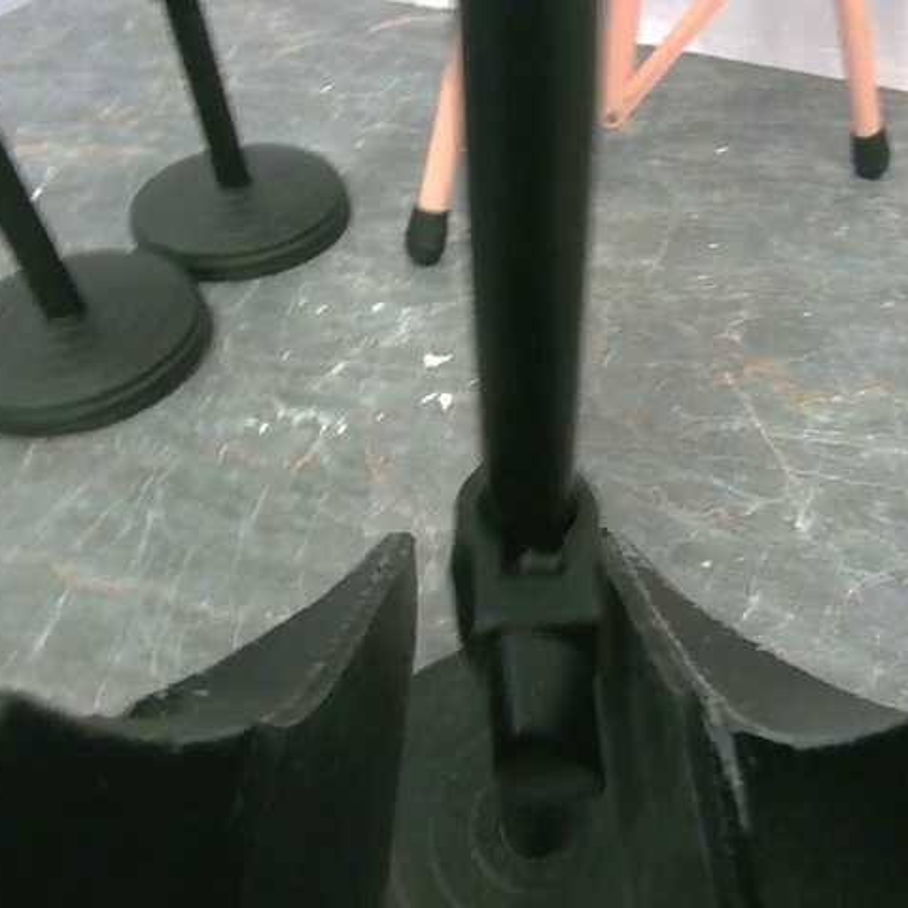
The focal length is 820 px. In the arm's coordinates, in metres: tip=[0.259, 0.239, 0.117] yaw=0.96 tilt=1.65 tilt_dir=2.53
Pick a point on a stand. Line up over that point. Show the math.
Stand: pixel (241, 212)
Where the gripper would land: (512, 785)
Error right in the picture: about -0.130 m
Error up in the picture: about 0.266 m
Picture right, in the arm's axes = (cos(yaw), sin(yaw)) = (cos(0.96), sin(0.96)) = (0.574, 0.819)
Picture up, in the arm's axes = (-sin(yaw), cos(yaw)) = (-0.819, 0.574)
Move = error right * picture right + error up * picture up = -0.130 * (0.574, 0.819) + 0.266 * (-0.819, 0.574) = (-0.292, 0.046) m
Target = tip + move = (0.259, 0.239) + (-0.292, 0.046) = (-0.033, 0.285) m
Length of the move = sqrt((-0.292)^2 + 0.046^2) = 0.296 m
Lined up to begin with (within 0.02 m)? 0.296 >= 0.02, so no
